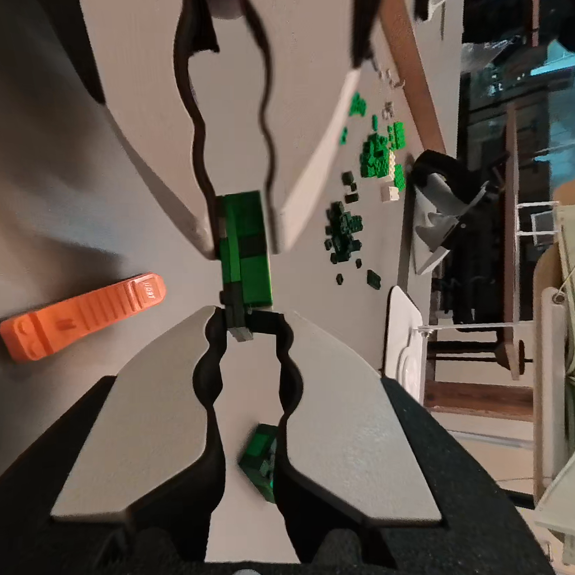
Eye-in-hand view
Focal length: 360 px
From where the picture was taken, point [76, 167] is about 15 centimetres away.
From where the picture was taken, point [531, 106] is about 464 centimetres away.
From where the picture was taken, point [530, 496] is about 125 centimetres away.
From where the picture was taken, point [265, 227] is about 13 centimetres away.
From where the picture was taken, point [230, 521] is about 20 centimetres away.
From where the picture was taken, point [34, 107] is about 14 centimetres away.
